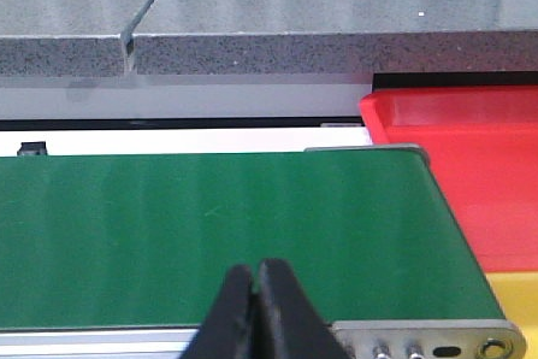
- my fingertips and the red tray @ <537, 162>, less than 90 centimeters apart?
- Yep
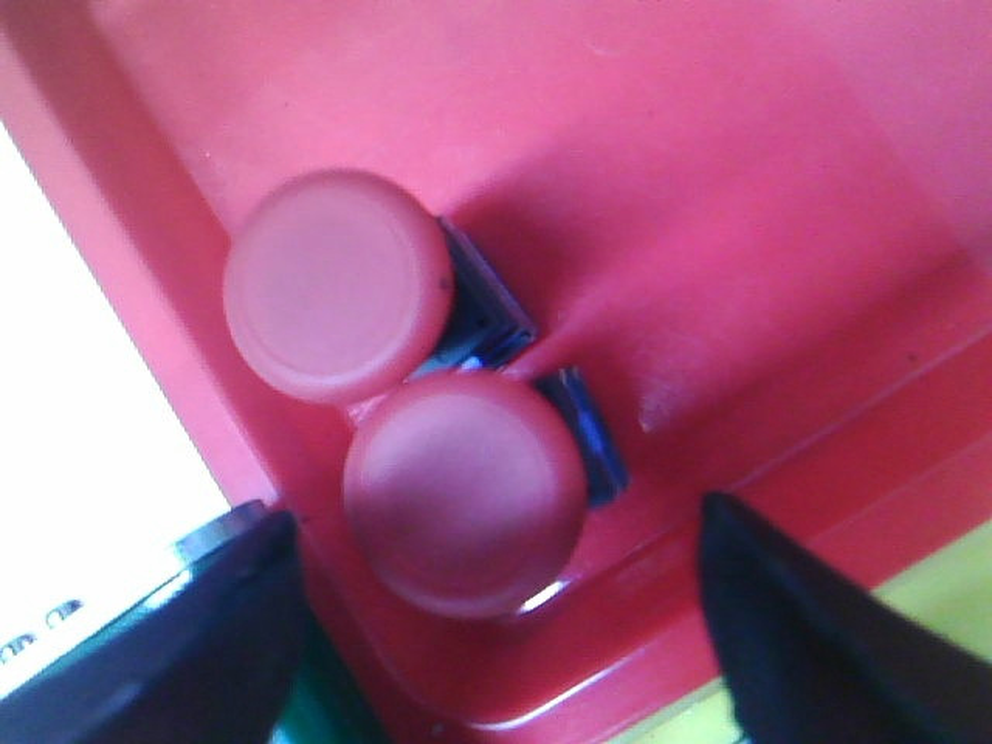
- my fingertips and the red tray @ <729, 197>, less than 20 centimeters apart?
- Yep
